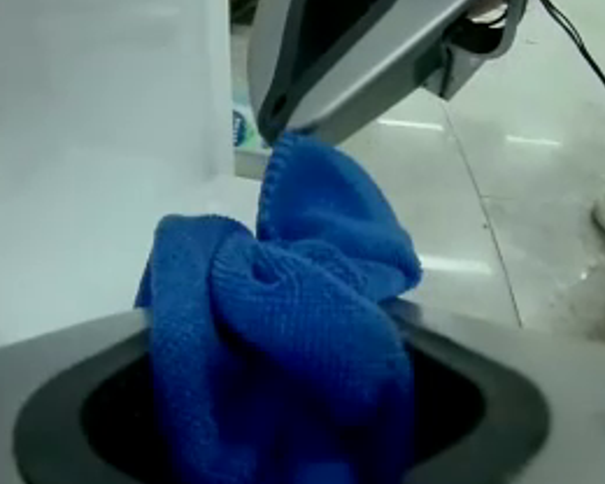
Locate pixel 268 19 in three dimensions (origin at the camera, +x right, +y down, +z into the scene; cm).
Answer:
(-1.4, -9.4, 12.9)

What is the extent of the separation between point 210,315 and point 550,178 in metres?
0.57

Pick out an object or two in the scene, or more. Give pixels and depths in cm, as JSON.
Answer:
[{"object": "bunched blue cloth", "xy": [289, 350], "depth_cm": 7.5}]

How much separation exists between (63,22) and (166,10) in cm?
9.1

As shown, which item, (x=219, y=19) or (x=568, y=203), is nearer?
(x=219, y=19)

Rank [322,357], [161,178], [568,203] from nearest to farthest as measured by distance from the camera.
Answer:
1. [322,357]
2. [161,178]
3. [568,203]

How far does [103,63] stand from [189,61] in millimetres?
79

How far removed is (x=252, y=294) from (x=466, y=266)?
343 millimetres

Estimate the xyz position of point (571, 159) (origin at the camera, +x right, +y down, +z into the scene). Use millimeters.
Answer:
(453, -108, 513)

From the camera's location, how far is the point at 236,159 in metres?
0.46

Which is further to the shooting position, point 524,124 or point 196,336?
point 524,124

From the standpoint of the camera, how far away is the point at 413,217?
1.356 feet

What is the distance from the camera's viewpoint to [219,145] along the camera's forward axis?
300 mm

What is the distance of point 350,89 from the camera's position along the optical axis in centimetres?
11.1

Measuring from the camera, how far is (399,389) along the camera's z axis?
0.255 ft

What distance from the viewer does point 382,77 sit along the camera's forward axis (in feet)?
0.37

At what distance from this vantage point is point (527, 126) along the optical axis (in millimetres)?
580

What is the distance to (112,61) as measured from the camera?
234 mm
